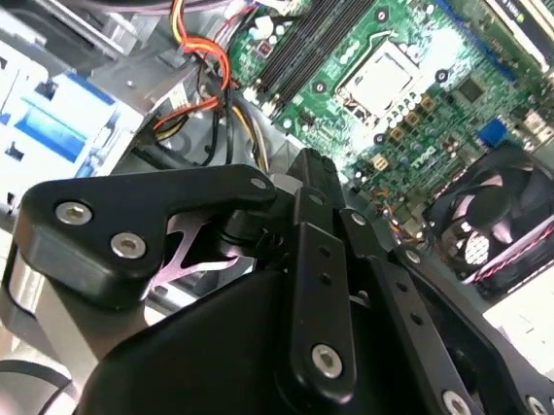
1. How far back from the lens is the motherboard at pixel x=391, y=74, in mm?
324 mm
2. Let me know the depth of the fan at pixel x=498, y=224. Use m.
0.267 m
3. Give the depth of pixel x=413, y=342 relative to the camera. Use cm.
7.6 cm
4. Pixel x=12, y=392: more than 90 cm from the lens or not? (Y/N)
N
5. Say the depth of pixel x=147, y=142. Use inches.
12.3 in
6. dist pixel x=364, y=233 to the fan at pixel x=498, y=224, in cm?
19.5 cm
